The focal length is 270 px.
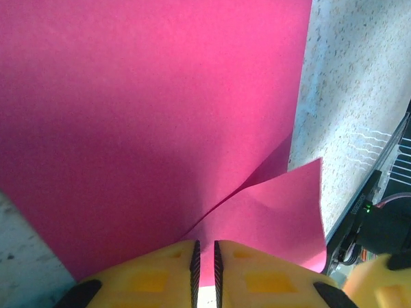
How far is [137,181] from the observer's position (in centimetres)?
6.6

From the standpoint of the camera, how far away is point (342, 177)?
256 mm

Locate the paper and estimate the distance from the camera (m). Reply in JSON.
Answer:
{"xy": [155, 114], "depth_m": 0.063}

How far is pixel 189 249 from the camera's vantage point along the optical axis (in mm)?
79

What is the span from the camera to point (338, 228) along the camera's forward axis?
34.4 centimetres

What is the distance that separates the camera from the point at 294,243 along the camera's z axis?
120 millimetres

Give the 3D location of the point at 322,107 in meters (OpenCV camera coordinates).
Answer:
(0.065, -0.026, 0.150)

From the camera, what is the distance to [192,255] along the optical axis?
0.076 metres

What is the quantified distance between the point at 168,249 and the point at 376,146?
1.202ft

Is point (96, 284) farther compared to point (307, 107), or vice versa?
point (307, 107)

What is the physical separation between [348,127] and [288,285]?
0.597ft

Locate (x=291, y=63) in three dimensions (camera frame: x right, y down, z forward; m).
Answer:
(0.034, -0.035, 0.105)

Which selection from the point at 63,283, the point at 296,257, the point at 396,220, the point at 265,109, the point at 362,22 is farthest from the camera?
the point at 396,220

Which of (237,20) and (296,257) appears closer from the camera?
(237,20)

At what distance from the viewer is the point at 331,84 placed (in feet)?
0.491

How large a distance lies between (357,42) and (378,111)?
15.8 centimetres

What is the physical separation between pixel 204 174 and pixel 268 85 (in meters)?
0.041

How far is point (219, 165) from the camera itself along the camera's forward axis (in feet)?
0.297
